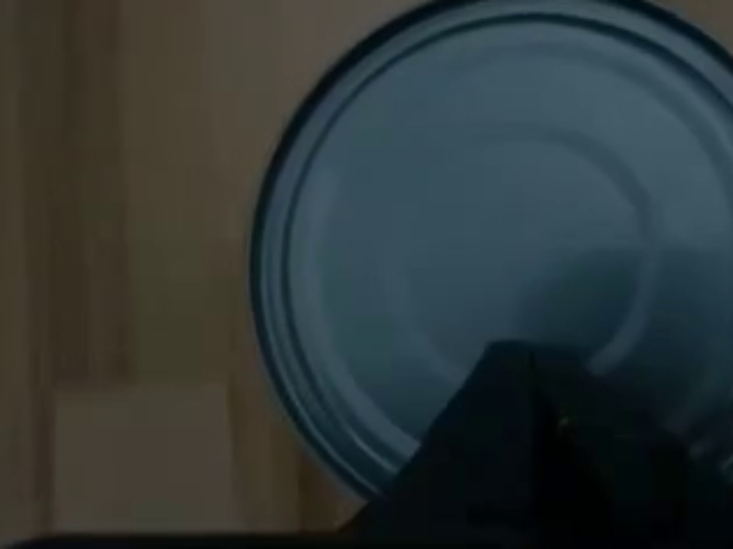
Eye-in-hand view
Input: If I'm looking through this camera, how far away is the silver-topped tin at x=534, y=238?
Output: Roughly 11.7cm
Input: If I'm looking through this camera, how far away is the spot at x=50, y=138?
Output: Roughly 17.6cm
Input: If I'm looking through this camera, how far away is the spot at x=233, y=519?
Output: Roughly 15.6cm
